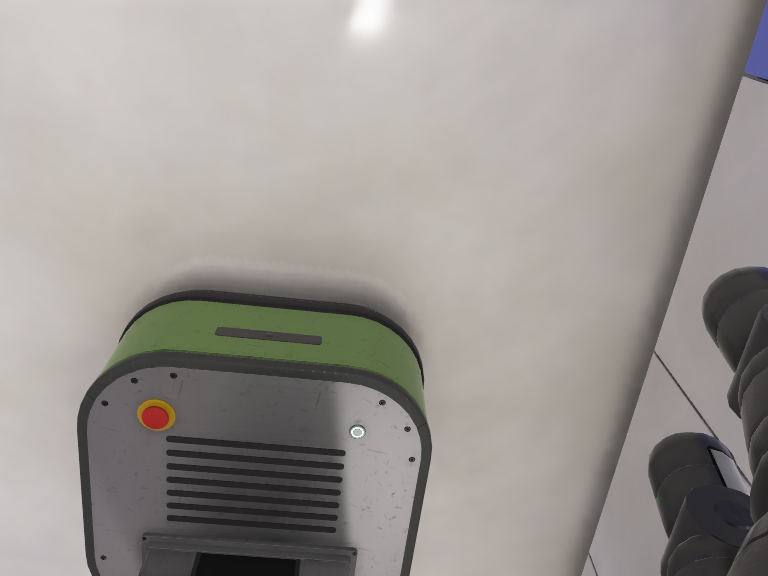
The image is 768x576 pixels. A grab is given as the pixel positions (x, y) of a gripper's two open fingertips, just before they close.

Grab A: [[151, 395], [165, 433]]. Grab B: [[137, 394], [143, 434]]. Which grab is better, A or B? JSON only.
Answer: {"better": "A", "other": "slips"}

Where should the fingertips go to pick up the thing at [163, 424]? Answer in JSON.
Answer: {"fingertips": [[136, 406], [177, 422]]}

